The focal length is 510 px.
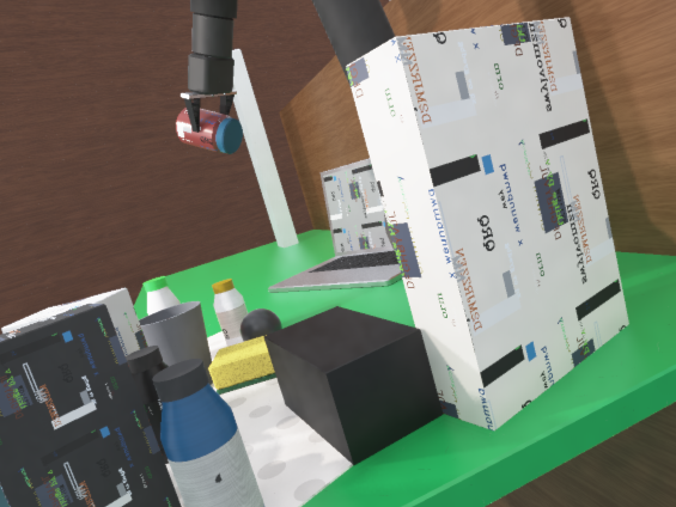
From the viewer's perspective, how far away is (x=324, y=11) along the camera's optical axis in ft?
1.875

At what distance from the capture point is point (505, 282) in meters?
0.365

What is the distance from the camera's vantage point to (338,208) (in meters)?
1.200

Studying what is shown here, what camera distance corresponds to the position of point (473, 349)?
347mm

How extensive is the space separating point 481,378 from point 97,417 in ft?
0.822

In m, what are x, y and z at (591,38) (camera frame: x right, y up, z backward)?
(0.311, 0.263, -0.614)

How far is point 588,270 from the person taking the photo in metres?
0.423

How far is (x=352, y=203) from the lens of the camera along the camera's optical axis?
116.5 centimetres

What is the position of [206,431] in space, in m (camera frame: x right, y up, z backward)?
(-0.076, -0.102, -0.293)

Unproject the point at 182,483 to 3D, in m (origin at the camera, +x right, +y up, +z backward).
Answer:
(-0.091, -0.135, -0.298)

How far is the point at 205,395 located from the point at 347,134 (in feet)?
4.088

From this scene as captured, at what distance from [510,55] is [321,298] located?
1.955 ft

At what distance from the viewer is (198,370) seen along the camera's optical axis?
300 mm

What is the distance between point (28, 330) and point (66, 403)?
0.048 meters

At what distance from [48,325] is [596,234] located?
417mm

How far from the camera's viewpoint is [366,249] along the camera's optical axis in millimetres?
1158

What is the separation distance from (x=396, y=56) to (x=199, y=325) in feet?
1.346

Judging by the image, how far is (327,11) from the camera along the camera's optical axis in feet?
1.864
